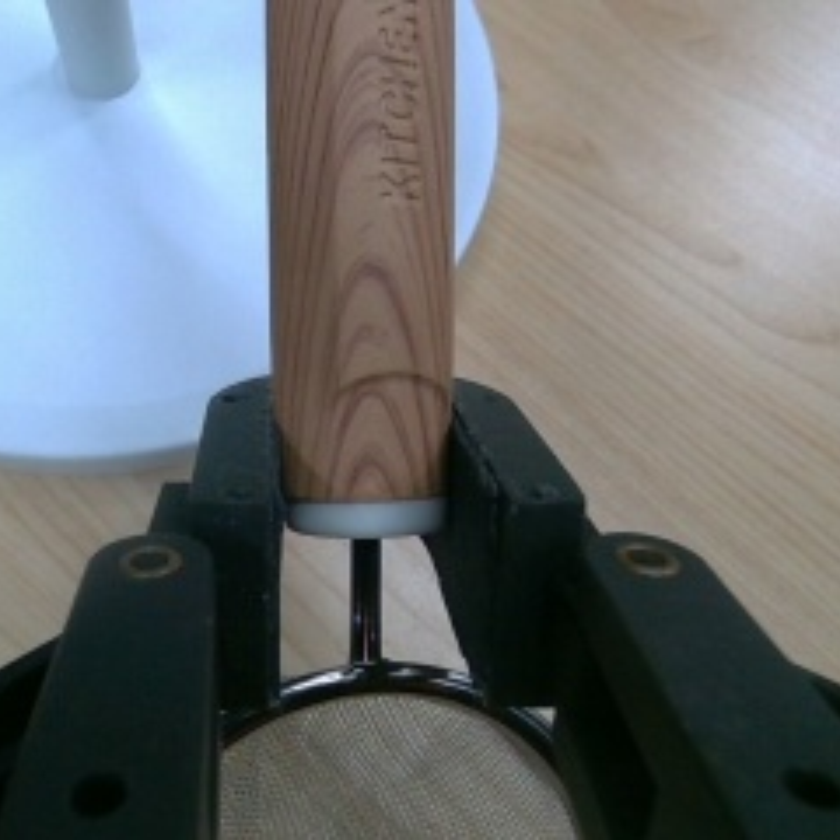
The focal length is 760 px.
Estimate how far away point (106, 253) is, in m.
0.18
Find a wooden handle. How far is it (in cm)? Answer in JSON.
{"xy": [358, 50], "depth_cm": 8.5}
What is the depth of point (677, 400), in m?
0.19
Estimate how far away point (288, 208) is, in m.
0.09
